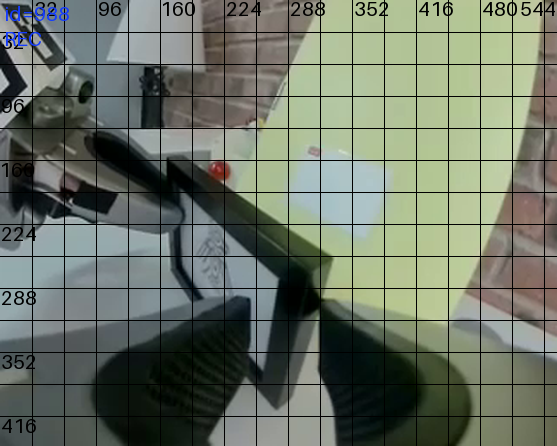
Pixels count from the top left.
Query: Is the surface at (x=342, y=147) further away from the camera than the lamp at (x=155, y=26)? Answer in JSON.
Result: {"estimate": false}
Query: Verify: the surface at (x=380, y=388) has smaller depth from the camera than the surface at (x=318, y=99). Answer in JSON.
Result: {"estimate": true}
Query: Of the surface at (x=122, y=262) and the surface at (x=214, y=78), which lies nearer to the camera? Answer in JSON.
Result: {"estimate": "surface at (x=122, y=262)"}
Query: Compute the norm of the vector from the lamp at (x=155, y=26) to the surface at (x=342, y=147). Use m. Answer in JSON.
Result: {"estimate_m": 0.435}
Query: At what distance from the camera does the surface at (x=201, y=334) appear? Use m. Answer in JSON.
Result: {"estimate_m": 0.079}
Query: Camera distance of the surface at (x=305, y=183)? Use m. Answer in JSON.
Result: {"estimate_m": 0.229}
